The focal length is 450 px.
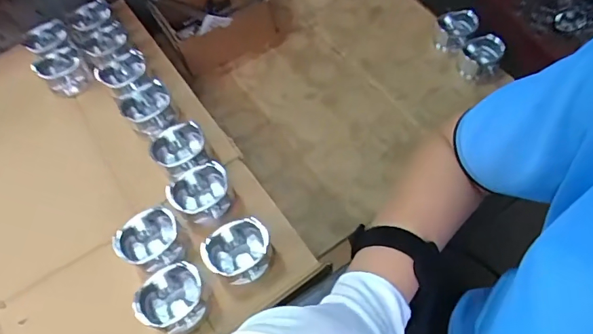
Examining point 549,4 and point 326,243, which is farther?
point 549,4

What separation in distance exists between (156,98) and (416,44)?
0.495 meters

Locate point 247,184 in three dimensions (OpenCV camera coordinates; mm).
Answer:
(-67, 24, 610)

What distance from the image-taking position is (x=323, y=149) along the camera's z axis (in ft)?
2.498

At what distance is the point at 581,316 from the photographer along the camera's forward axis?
24.9cm

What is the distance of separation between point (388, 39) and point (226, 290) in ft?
1.863

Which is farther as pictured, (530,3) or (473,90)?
(530,3)

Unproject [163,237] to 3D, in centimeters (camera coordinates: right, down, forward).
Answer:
(-17.0, 8.9, 57.3)

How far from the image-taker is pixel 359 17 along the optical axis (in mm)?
900

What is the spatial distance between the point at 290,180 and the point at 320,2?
0.405 metres

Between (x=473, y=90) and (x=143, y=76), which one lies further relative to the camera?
(x=473, y=90)

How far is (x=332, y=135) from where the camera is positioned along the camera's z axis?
77.1cm

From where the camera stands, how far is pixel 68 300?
0.556 meters

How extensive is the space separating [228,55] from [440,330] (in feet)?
1.995

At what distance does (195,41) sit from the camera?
81.7 centimetres

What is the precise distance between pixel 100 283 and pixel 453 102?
2.087 feet

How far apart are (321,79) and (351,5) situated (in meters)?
0.178

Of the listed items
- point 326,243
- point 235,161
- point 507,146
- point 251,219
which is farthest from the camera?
point 326,243

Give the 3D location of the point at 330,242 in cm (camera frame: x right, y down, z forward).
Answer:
(5.2, 11.8, 70.3)

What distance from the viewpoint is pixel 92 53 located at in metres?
0.726

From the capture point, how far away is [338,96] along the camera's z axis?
815mm

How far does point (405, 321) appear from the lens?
313mm

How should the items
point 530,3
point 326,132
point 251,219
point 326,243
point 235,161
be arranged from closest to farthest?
point 251,219, point 235,161, point 326,243, point 326,132, point 530,3
